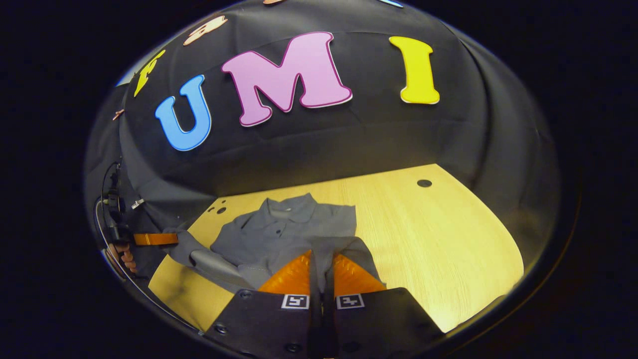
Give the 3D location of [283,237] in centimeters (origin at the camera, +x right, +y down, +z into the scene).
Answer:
(-9.5, 15.9, 39.2)

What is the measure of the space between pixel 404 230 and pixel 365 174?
0.332 m

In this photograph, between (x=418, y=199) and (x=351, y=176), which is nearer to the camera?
(x=418, y=199)

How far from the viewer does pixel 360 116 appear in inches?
17.29

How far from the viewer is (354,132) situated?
48.1cm

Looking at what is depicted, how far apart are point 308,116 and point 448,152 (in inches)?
22.97

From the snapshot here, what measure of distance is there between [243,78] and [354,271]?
0.556 m

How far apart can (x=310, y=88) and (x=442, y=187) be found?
530mm

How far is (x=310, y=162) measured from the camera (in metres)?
0.568

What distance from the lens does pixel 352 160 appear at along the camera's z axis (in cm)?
56.1

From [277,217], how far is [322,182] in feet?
0.798

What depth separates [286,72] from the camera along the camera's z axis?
0.339 meters

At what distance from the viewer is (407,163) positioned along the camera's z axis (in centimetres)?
56.2

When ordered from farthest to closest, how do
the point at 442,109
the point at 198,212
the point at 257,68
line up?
the point at 198,212
the point at 442,109
the point at 257,68

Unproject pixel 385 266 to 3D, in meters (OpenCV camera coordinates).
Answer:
(0.124, 0.178, 0.248)

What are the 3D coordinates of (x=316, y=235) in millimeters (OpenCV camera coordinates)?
(-9, 141, 370)

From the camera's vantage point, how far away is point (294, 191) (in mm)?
619

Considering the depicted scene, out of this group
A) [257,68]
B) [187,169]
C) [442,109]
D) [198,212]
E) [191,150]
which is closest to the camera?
[257,68]

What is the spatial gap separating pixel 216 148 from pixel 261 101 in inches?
10.40

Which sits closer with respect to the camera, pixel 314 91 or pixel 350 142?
pixel 314 91

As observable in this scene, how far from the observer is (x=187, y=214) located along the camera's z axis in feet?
1.974

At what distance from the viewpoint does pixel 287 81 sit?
14.09 inches

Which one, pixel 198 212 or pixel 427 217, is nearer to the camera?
pixel 427 217
